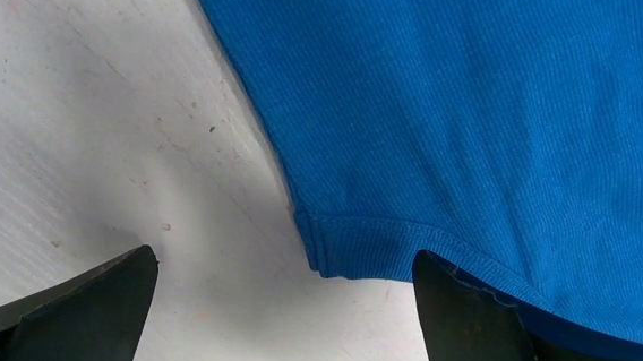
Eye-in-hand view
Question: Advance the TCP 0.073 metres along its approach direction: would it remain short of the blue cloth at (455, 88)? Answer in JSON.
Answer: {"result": false}

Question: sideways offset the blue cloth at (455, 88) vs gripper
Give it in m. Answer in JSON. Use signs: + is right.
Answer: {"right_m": 0.055}

